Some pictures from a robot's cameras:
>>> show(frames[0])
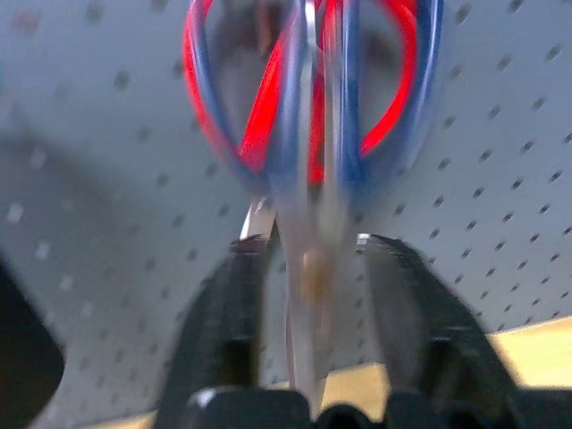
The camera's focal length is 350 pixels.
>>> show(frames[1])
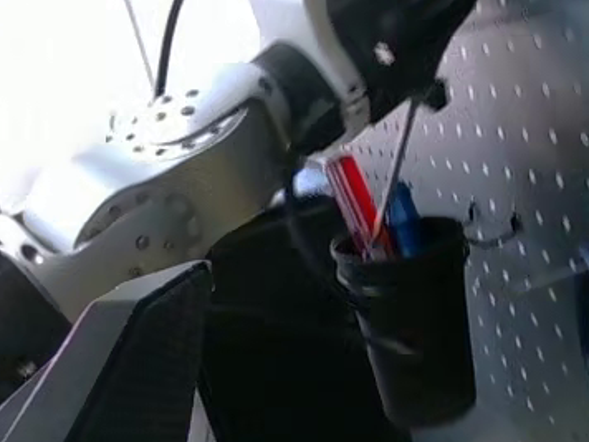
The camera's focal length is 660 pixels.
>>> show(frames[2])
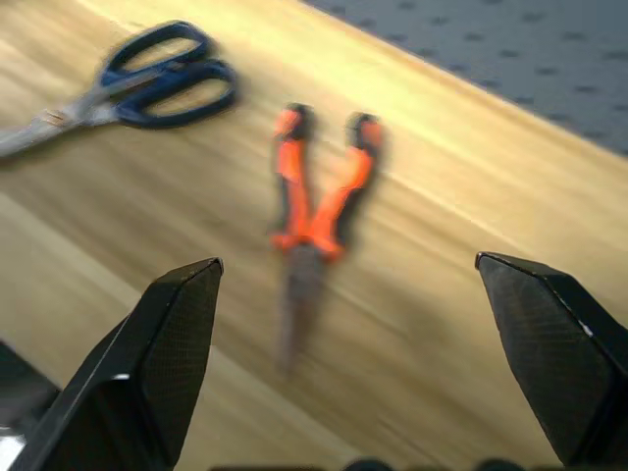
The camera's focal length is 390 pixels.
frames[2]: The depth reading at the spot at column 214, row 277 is 10 cm.
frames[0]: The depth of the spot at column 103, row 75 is 15 cm.
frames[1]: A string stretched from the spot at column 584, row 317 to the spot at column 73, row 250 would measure 23 cm.
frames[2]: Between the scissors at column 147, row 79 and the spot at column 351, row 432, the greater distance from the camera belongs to the scissors at column 147, row 79.
